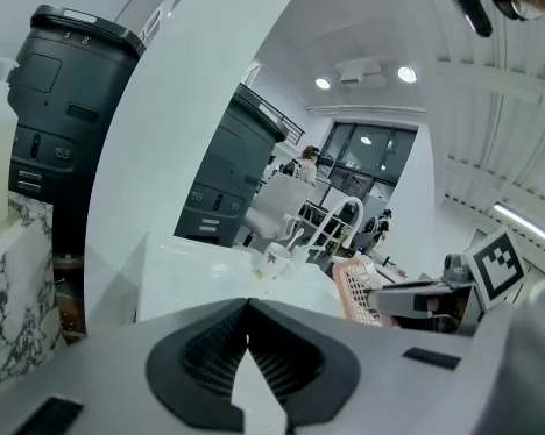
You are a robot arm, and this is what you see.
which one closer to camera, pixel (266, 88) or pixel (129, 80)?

pixel (129, 80)

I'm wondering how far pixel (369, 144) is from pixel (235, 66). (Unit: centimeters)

657.0

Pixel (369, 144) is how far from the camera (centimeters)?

550.9

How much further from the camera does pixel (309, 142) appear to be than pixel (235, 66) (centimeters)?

669.3

